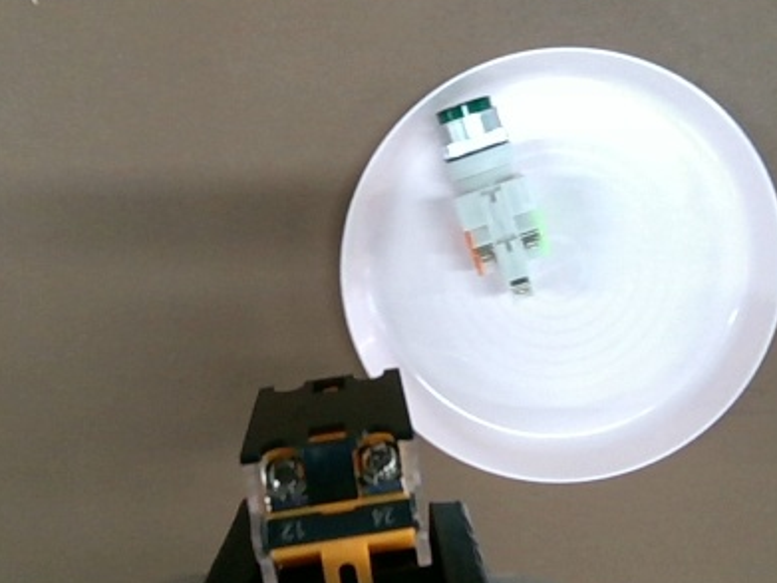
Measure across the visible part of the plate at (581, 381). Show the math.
Real span ≈ 18.5 cm
Edges: (410, 110), (716, 417)
Span in pixels = √((716 - 410)² + (417 - 110)²) = 433 px
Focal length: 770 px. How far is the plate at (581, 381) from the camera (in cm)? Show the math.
Distance from the camera = focal length × real span / span in pixels = 770 × 18.5 / 433 = 32.9 cm
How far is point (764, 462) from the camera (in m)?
0.35
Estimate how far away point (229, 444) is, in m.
0.36
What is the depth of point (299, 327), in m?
0.35
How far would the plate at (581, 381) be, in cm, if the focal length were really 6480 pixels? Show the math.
Distance from the camera = focal length × real span / span in pixels = 6480 × 18.5 / 433 = 276.9 cm
